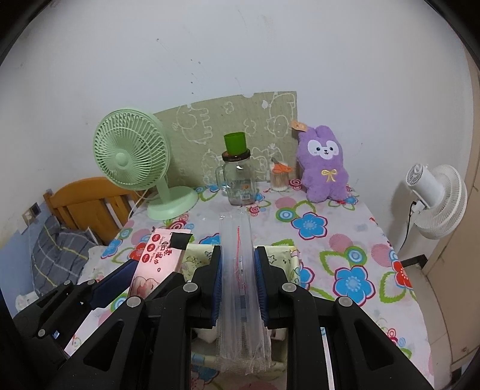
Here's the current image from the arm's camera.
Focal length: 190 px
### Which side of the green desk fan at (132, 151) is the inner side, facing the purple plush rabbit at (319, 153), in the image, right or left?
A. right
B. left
A

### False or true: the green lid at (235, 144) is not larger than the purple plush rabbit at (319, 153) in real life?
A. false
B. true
B

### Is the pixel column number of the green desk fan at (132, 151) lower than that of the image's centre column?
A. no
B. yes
B

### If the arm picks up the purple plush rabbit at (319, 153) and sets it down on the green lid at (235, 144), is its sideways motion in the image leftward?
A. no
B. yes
B

